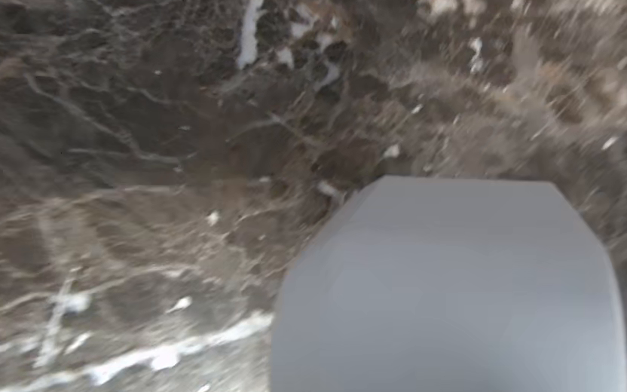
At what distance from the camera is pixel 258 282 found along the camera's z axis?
0.203m

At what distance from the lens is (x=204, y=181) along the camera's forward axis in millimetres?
198

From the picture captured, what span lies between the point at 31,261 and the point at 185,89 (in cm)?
7.5

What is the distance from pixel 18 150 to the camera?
19.5cm

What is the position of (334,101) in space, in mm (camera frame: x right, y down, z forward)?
(9, -34, 199)

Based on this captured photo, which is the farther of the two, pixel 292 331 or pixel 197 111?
pixel 197 111

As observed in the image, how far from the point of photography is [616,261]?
0.692ft

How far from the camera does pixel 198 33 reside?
0.637ft

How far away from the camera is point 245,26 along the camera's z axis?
0.639ft

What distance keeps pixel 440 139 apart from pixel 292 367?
15.5 cm

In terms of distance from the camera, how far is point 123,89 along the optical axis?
0.195 meters

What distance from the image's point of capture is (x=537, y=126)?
204 mm

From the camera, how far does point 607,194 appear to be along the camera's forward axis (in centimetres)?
20.8

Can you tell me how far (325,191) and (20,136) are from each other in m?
0.101

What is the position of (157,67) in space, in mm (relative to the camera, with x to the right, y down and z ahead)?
(-52, -42, 195)

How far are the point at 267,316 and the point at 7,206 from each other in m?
0.092

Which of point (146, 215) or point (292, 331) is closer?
point (292, 331)

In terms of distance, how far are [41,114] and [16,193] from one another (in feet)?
0.086

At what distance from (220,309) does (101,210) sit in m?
0.052

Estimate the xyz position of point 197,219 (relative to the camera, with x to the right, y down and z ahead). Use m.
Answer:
(-0.040, 0.008, 0.200)

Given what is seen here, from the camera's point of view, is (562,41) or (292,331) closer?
(292,331)
